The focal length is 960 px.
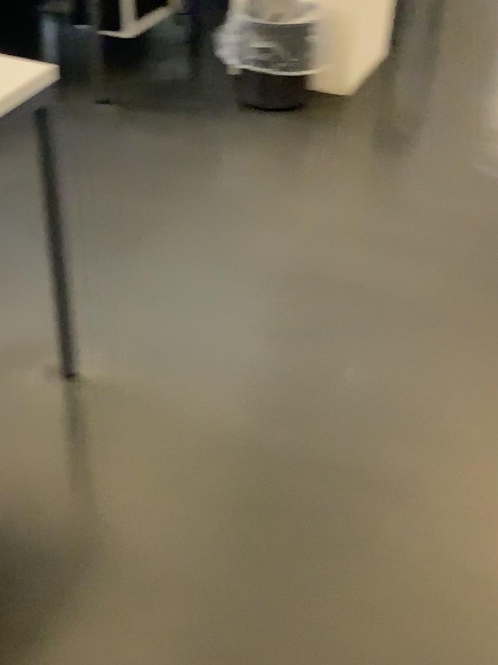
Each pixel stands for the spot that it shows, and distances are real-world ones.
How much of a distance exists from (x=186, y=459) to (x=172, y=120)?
5.71 ft

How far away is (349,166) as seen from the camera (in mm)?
3200

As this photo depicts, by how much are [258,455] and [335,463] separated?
0.16 meters

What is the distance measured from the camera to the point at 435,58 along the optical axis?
4.02 metres

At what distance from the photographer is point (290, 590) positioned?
5.80 feet

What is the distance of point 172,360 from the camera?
2.33m

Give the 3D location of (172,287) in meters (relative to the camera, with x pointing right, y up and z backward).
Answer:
(-0.20, 0.12, -2.58)

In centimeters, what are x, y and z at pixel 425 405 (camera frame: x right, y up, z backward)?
(41, -17, -223)

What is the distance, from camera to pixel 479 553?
1.87 m

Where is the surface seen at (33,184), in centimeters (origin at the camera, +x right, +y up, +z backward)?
(-68, 47, -305)

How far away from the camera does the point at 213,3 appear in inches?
163

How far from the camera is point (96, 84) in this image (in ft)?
12.2

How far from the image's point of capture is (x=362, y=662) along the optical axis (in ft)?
5.41

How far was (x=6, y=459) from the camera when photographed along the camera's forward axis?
2.01m

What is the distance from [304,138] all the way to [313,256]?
0.76 meters
